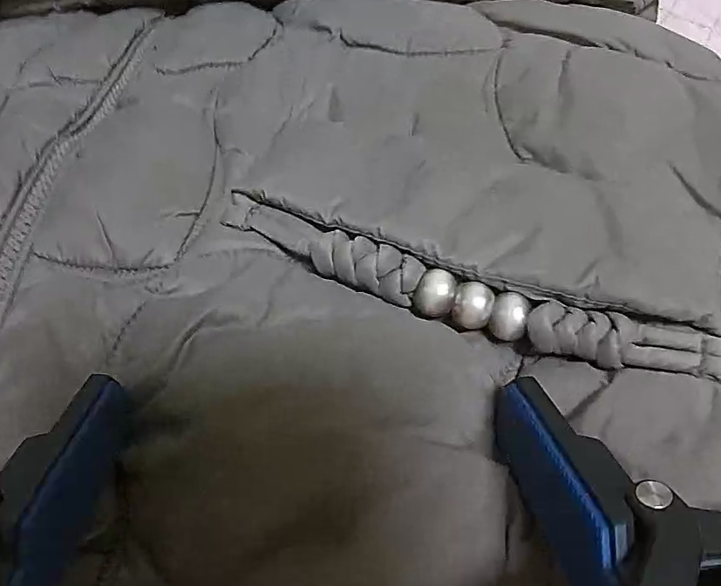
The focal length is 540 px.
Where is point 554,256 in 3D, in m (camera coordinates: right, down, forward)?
(0.048, -0.008, 0.125)

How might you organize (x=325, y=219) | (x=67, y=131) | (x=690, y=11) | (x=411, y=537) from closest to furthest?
(x=411, y=537)
(x=325, y=219)
(x=67, y=131)
(x=690, y=11)

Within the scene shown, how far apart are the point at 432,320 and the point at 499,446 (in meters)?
0.034

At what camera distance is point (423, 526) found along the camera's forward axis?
0.097 m

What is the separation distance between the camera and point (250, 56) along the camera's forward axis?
18.6 centimetres

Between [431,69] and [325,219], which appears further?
[431,69]

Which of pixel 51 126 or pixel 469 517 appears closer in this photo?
pixel 469 517

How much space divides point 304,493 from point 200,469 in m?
0.022

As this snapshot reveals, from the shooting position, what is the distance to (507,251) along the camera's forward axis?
0.414 ft

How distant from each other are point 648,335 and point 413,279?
6.0 cm

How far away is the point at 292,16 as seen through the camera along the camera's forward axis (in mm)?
206

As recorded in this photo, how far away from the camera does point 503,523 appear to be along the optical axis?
0.322 ft

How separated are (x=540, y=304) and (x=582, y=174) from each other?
4.7 cm

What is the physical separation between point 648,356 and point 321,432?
0.078 meters

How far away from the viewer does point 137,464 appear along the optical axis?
0.103 m

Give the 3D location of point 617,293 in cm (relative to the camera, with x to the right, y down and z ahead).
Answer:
(6.2, 0.1, 12.0)

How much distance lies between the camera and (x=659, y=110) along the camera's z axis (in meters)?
0.150

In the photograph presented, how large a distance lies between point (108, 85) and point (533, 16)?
0.180m

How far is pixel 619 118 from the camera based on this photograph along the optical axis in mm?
150

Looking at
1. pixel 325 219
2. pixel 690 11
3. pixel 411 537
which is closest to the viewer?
pixel 411 537

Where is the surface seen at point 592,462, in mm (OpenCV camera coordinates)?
(40, 30, 84)

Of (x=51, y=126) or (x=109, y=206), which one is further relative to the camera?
(x=51, y=126)

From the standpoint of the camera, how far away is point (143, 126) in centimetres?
15.9
